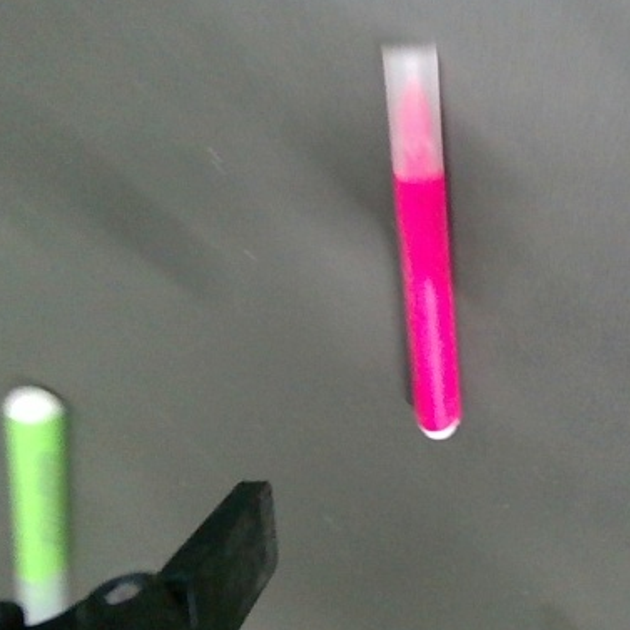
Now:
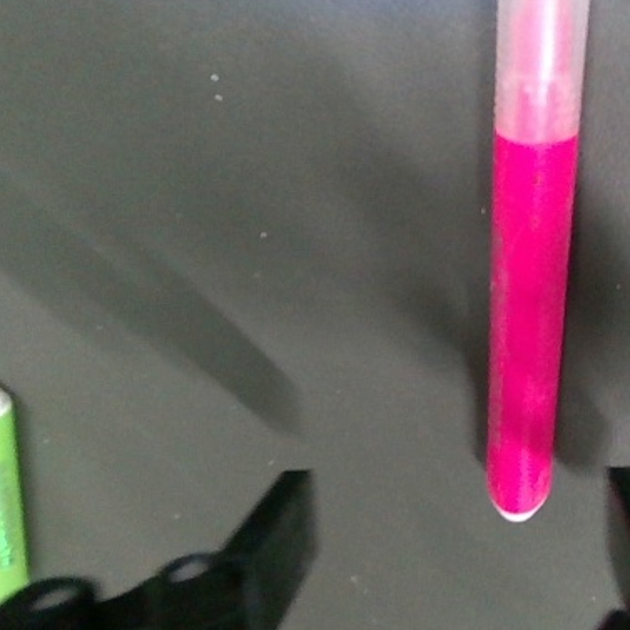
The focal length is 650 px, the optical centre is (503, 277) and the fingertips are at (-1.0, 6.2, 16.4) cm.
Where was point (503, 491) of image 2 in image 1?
[425, 415]
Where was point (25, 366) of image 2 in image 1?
[71, 372]
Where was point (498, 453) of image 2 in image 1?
[419, 387]
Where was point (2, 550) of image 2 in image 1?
[48, 524]
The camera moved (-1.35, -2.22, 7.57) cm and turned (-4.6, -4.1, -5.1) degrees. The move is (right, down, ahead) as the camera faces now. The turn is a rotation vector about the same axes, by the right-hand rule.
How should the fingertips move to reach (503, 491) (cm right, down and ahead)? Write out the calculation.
In image 1: (425, 415)
Lens distortion: small
With the camera's turn undone = (425, 415) rotated by (4.6, 4.1, 5.1) degrees = (463, 355)
Disparity in y = 355 − 491 = -136 px
Pixels from centre = 355 − 277 = 78 px
Depth = (focal length × move down − pixels from centre × move ahead) / disparity = (650 × (-2.22) − 78 × 7.57) / (-136) = (-1443 − 590.46) / (-136) = -2033.46 / (-136) = 15.0 cm
Right of the camera = (x − centre x) × depth / focal length = (503 − 503) × 15.0 / 650 = 0.0 cm
Down from the camera = (y − centre y) × depth / focal length = (491 − 277) × 15.0 / 650 = 4.9 cm
From the fingertips = (right, down, depth) − fingertips = (0.0, 4.9, 15.0) − (-1.0, 6.2, 16.4) = (1.0, -1.3, -1.4) cm
Would closing now pinch that exact spot? maybe
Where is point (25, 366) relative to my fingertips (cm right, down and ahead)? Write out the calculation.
In image 1: (71, 372)
Lens distortion: small
With the camera's turn undone = (71, 372) rotated by (4.6, 4.1, 5.1) degrees = (133, 282)
Disparity in x = 133 − 25 = 108 px
Pixels from centre = 133 − 503 = -370 px
Depth = (focal length × move right − pixels from centre × move ahead) / disparity = (650 × (-1.35) − (-370) × 7.57) / 108 = (-877.5 − (-2800.9)) / 108 = 1923.4 / 108 = 17.8 cm
Right of the camera = (x − centre x) × depth / focal length = (25 − 503) × 17.8 / 650 = -13.1 cm
Down from the camera = (y − centre y) × depth / focal length = (366 − 277) × 17.8 / 650 = 2.4 cm
From the fingertips = (right, down, depth) − fingertips = (-13.1, 2.4, 17.8) − (-1.0, 6.2, 16.4) = (-12.1, -3.8, 1.4) cm
Would closing now pinch that exact spot? no
